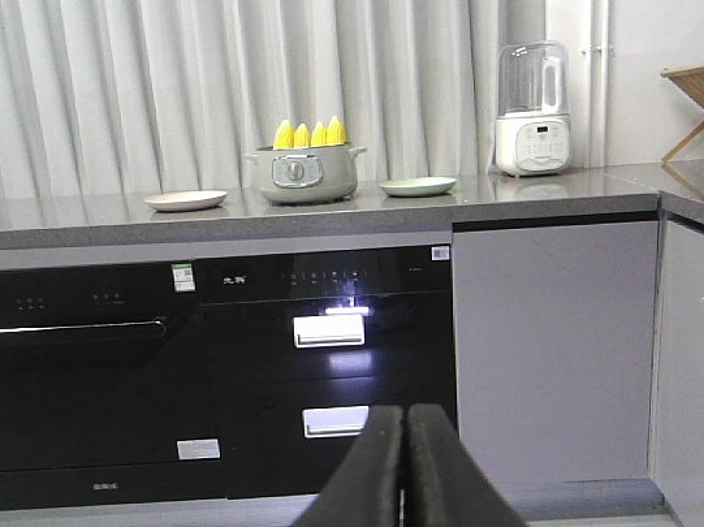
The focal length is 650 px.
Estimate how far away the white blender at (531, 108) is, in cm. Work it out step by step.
Physical size: about 21.4 cm
Endpoints: (497, 108), (568, 108)
Size in the image = 568 - 497 = 71 px
Depth = focal length * physical size / size in the image = 650 * 21.4 / 71 = 195.9 cm
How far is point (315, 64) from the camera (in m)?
1.94
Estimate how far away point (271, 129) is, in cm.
202.0
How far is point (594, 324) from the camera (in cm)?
151.6
